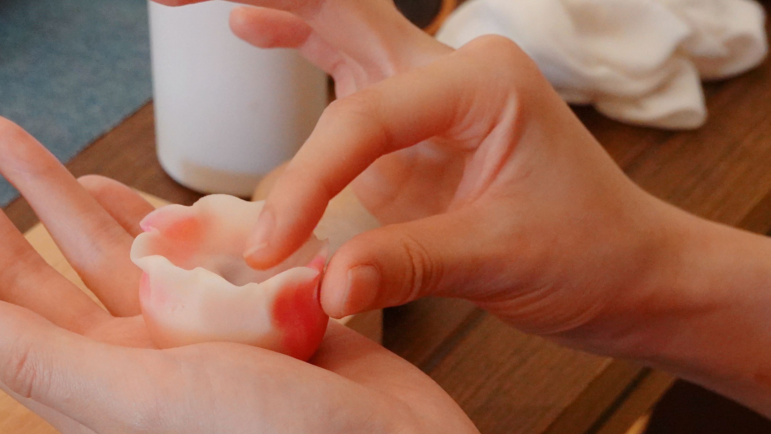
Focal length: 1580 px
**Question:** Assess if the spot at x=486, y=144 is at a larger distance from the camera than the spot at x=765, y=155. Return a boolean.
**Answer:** False

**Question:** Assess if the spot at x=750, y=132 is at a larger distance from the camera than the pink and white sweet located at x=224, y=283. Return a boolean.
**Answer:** True

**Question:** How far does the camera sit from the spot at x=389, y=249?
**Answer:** Approx. 410mm

